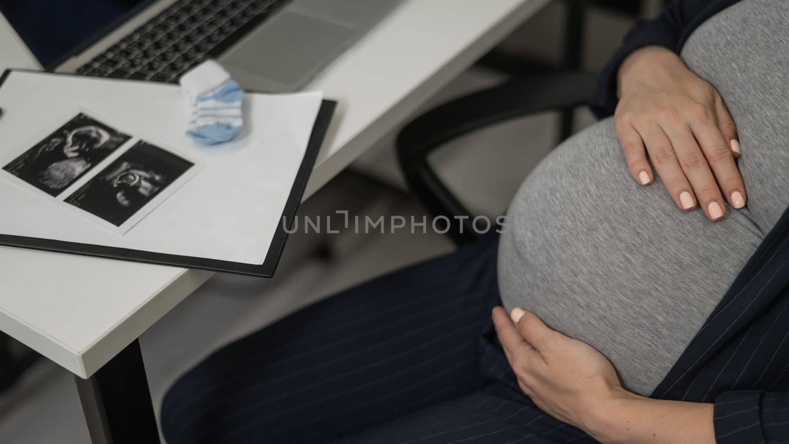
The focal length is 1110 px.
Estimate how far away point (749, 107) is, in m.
0.885
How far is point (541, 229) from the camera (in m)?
0.926
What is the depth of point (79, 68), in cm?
100.1
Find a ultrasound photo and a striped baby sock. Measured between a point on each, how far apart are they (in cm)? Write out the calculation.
Ultrasound photo: at (129, 183), depth ≈ 88.6 cm
Striped baby sock: at (212, 103), depth ≈ 92.8 cm
Difference across the image ≈ 9.0 cm
Depth difference = 92.8 − 88.6 = 4.2 cm
Straight-line distance = √(difference across the image² + depth difference²) = √(9.0² + 4.2²) = 9.9 cm
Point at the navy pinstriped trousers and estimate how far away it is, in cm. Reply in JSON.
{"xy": [370, 369], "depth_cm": 99.0}
